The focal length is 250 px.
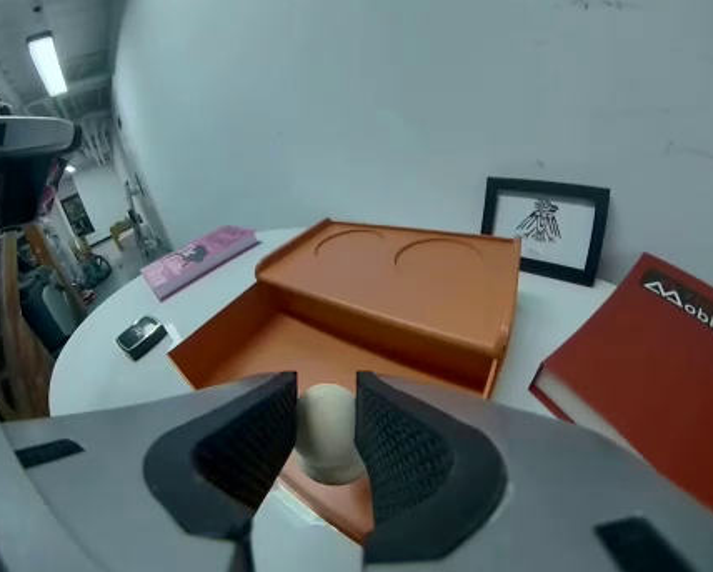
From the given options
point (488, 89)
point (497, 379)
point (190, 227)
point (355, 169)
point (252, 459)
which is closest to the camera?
point (252, 459)

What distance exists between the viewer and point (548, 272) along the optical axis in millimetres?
280

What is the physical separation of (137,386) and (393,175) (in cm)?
47.5

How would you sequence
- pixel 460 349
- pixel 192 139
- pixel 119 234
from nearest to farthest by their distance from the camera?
pixel 460 349, pixel 192 139, pixel 119 234

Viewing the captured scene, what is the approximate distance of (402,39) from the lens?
9.79 inches

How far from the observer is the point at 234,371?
0.782ft

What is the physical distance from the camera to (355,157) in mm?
416

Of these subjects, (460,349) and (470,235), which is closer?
(460,349)

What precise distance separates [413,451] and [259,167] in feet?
2.348

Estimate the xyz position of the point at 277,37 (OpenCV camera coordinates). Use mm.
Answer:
(-143, -487, 338)

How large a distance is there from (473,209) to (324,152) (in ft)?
0.988

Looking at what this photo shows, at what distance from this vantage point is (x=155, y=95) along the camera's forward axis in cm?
83.2

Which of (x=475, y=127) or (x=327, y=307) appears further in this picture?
(x=475, y=127)

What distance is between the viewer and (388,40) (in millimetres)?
259

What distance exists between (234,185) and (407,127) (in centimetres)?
67.0

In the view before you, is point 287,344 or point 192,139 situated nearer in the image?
point 287,344

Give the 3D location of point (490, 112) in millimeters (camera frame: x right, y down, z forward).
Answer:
(174, -207, 254)

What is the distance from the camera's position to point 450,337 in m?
0.165

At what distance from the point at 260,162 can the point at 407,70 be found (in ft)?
1.526

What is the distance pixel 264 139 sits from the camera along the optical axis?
533 millimetres

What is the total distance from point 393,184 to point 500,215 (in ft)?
0.587

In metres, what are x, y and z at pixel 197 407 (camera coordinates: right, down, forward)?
(-0.047, 0.039, 0.066)

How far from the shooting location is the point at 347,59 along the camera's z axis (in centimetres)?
30.7
